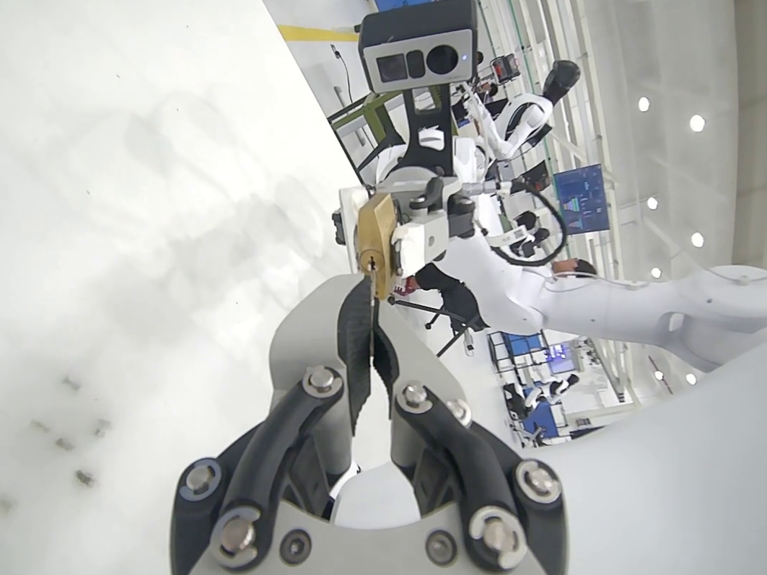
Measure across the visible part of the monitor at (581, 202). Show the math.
Actual size ≈ 96.6 cm
Opposite edges: (576, 169), (586, 232)
Size in pixels = sqrt((586 - 576)^2 + (232 - 169)^2) = 64 px
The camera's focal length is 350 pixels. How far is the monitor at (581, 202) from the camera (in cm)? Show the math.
Depth = focal length * actual size / size in pixels = 350 * 96.6 / 64 = 528.3 cm
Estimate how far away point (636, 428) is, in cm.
32.7
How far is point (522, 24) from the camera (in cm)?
455.6
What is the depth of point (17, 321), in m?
0.150
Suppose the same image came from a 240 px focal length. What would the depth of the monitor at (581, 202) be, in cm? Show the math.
Depth = focal length * actual size / size in pixels = 240 * 96.6 / 64 = 362.2 cm
